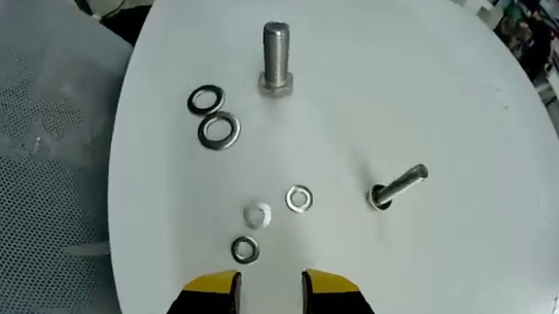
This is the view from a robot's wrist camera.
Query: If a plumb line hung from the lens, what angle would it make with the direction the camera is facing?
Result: 25°
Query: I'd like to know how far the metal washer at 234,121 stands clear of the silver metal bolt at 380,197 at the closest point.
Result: 10.9 centimeters
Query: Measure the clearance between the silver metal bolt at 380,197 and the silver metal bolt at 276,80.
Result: 10.2 centimeters
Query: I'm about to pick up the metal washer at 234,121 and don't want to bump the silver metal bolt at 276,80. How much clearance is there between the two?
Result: 3.1 centimeters
